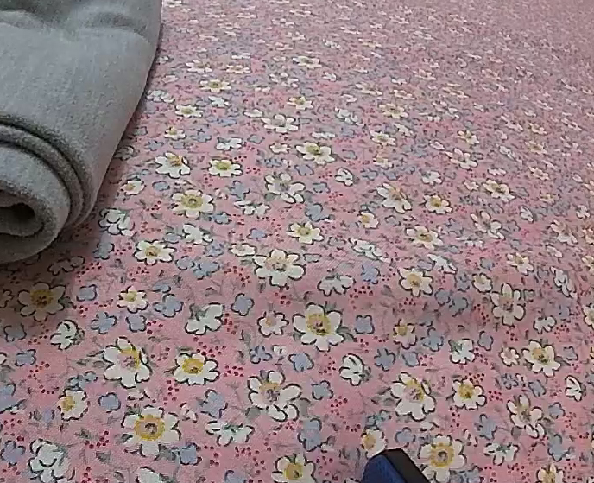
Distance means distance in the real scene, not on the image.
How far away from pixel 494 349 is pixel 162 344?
0.09 metres

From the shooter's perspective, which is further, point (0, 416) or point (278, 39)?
point (278, 39)

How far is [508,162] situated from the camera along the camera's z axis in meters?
0.19

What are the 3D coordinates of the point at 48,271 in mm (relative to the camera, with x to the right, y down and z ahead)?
(-62, 7, 125)

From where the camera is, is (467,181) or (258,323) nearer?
(258,323)

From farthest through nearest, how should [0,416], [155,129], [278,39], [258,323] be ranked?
1. [278,39]
2. [155,129]
3. [258,323]
4. [0,416]

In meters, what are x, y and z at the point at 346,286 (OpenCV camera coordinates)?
(0.013, 0.011, 0.138)

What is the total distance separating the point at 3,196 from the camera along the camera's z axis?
101mm

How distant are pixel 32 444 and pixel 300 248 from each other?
84 mm

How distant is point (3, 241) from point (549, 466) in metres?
0.15

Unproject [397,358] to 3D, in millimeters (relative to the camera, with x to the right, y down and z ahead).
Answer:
(25, 27, 128)

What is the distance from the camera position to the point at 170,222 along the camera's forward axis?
0.14m

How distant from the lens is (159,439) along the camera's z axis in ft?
0.33

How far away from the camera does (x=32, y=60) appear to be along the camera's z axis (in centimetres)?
12.7

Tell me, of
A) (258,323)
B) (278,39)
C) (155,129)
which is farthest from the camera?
(278,39)

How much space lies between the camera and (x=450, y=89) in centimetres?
22.4

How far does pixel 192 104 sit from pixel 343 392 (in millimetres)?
112

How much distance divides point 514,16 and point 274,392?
0.33m

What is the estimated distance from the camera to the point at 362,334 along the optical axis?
0.427 ft

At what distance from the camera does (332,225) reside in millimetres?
152

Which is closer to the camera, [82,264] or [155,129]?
[82,264]

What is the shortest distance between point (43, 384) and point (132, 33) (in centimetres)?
12.7

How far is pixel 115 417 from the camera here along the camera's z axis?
0.337 feet
